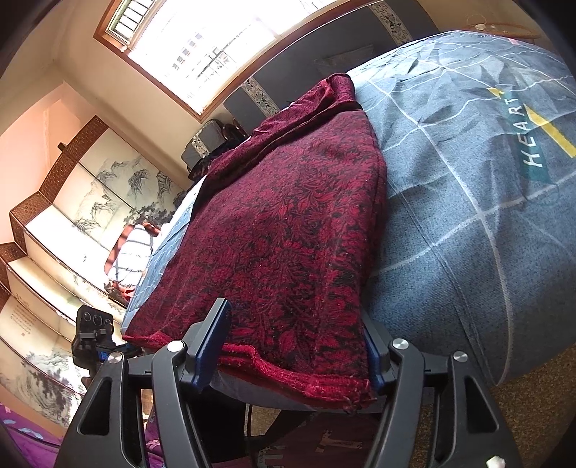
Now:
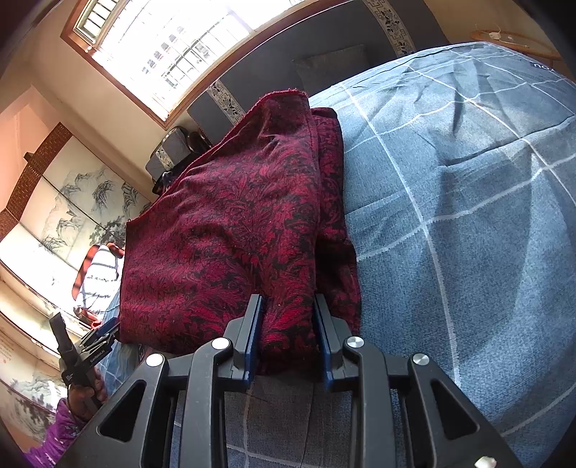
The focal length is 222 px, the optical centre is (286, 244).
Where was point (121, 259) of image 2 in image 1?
[157, 239]
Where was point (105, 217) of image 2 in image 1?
[140, 203]
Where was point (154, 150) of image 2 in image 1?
[190, 140]
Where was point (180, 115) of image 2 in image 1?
[215, 109]
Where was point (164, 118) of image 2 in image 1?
[199, 112]
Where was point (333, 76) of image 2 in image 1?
hidden
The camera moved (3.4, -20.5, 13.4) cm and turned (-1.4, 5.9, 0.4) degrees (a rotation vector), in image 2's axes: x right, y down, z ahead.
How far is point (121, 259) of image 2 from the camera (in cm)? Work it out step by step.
In image 1: (157, 239)
Lens distortion: too large to triangulate
Depth by eye ≈ 138.0 cm
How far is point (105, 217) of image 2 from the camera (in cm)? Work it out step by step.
In image 1: (140, 203)
Lens distortion: too large to triangulate
Depth by eye ≈ 157.0 cm
